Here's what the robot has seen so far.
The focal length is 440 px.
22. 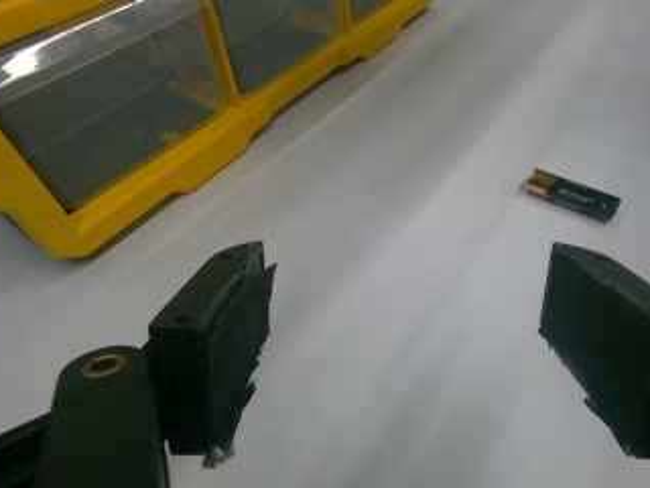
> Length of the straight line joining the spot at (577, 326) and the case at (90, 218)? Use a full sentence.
A straight line from the spot at (577, 326) to the case at (90, 218) would be 23 centimeters long.
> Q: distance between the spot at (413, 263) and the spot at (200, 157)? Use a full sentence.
The spot at (200, 157) lies at a distance from the spot at (413, 263) of about 14 centimeters.
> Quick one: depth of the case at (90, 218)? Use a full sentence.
The distance from the camera to the case at (90, 218) is 24 centimeters.
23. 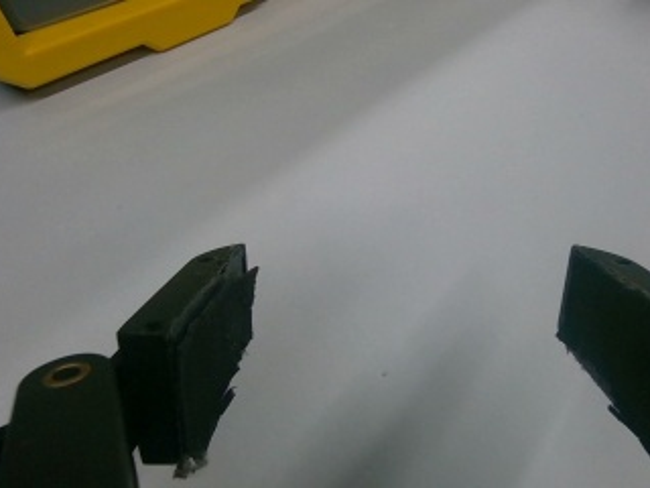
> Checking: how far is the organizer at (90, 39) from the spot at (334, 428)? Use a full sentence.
The vector from the organizer at (90, 39) to the spot at (334, 428) has a length of 21 centimeters.
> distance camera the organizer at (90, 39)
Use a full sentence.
The organizer at (90, 39) is at a depth of 23 centimeters.
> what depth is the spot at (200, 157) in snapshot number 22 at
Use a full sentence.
The spot at (200, 157) in snapshot number 22 appears at a camera distance of 27 centimeters.
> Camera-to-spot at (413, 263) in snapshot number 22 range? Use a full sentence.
The depth of the spot at (413, 263) in snapshot number 22 is 23 centimeters.
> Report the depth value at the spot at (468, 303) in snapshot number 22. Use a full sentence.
The z-distance from the camera to the spot at (468, 303) in snapshot number 22 is 21 centimeters.
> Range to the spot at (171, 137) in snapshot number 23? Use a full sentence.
The camera sees the spot at (171, 137) in snapshot number 23 at a depth of 22 centimeters.
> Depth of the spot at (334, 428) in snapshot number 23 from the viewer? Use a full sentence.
The range from the camera to the spot at (334, 428) in snapshot number 23 is 14 centimeters.
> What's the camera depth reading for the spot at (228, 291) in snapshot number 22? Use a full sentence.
The camera is separated from the spot at (228, 291) in snapshot number 22 by 7 centimeters.
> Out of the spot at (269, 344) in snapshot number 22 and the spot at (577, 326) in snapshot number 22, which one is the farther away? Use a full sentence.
In terms of distance to the camera, between the spot at (269, 344) in snapshot number 22 and the spot at (577, 326) in snapshot number 22 the larger belongs to the spot at (269, 344) in snapshot number 22.
